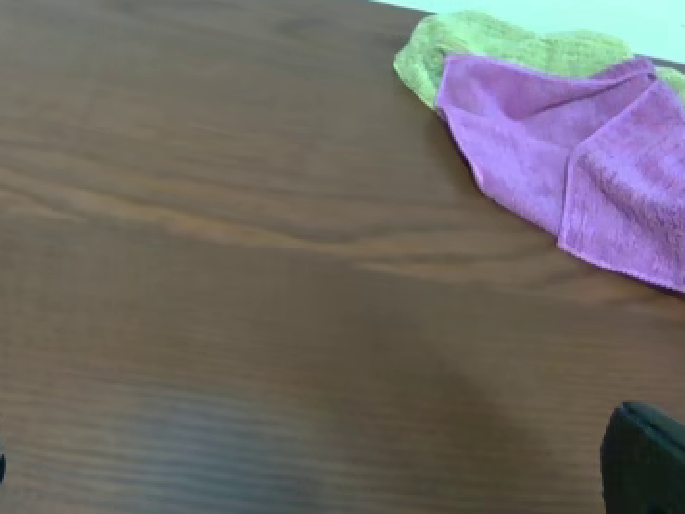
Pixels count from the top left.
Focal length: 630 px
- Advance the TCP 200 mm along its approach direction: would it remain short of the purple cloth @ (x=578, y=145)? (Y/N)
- Y
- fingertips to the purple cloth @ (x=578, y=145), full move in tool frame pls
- right: 7.0 in, then down: 1.8 in, then forward: 12.0 in
